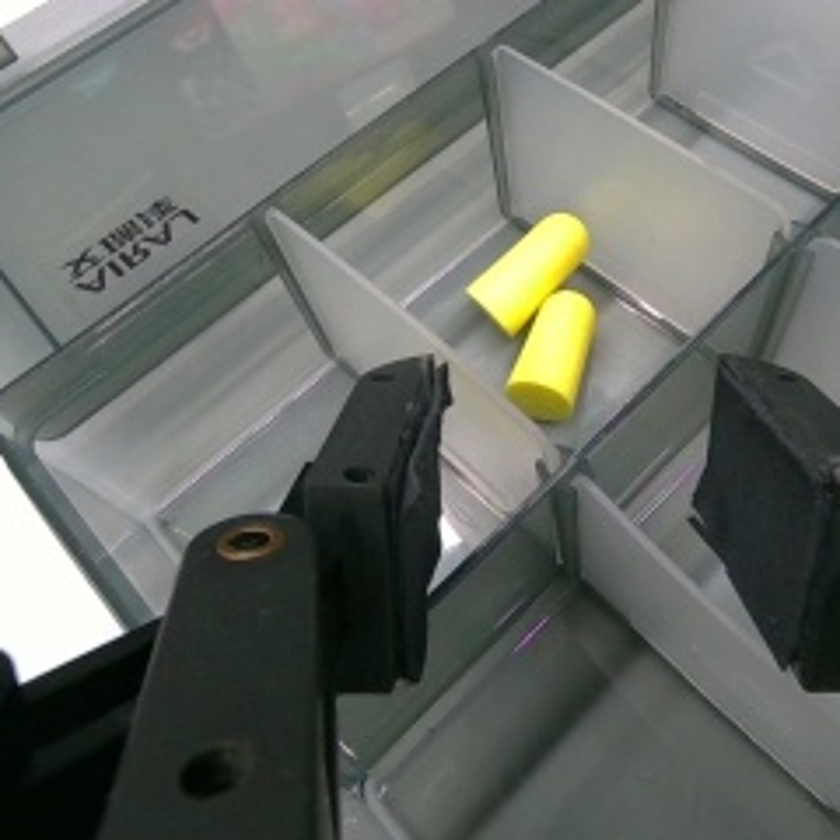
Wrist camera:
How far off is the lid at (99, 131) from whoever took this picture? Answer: 19.0 cm
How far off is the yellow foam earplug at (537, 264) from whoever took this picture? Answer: 13.9 cm
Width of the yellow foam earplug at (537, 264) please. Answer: 1.0 cm
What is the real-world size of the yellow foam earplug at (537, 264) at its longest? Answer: 2.5 cm
